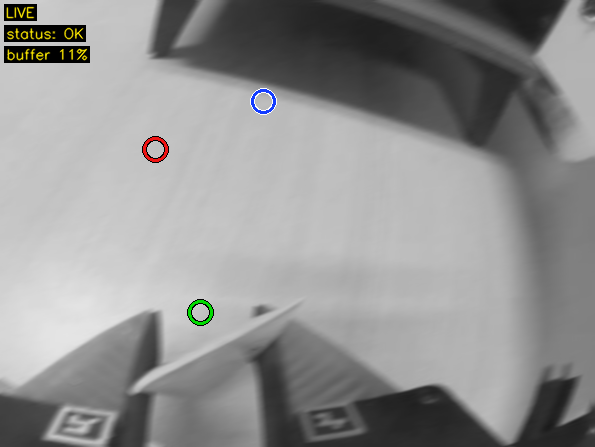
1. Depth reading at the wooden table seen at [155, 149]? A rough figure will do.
24 cm
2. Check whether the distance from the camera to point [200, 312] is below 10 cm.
Nope
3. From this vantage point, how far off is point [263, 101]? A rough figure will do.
29 cm
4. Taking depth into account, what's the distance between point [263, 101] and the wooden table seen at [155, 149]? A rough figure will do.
10 cm
